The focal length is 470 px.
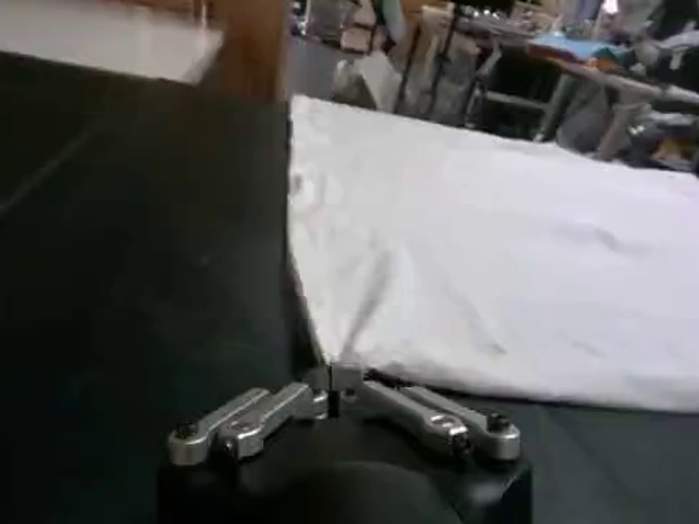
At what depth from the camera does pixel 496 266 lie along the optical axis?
36.3cm

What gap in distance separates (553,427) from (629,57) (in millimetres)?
2893

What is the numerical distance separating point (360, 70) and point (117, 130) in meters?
3.008

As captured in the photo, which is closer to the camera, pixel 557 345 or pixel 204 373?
pixel 204 373

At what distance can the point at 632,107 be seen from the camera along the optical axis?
1.694 meters

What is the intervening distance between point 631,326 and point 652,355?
0.028m

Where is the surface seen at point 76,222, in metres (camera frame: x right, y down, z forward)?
(-0.175, -0.025, 0.285)

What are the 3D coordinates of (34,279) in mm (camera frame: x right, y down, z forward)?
(-167, 9, 234)

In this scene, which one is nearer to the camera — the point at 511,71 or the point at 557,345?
the point at 557,345

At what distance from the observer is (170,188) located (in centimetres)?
34.8

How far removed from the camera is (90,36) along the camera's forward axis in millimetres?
706

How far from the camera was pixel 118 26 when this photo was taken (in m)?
0.810

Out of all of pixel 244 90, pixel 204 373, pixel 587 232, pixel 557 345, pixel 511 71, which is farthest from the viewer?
pixel 511 71

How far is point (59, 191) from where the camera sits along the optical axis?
1.017 feet

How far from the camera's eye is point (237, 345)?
23.3 cm

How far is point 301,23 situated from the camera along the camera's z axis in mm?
6095

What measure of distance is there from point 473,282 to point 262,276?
148mm

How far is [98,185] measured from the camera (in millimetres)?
328

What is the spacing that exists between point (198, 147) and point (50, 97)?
0.572 feet

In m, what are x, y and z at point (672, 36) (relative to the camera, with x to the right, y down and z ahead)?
(1.716, -1.205, 2.673)

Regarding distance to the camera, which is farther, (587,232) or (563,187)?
(563,187)

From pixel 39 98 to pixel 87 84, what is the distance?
7.4 cm

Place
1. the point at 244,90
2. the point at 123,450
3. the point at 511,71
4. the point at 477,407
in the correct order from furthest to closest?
the point at 511,71
the point at 244,90
the point at 477,407
the point at 123,450
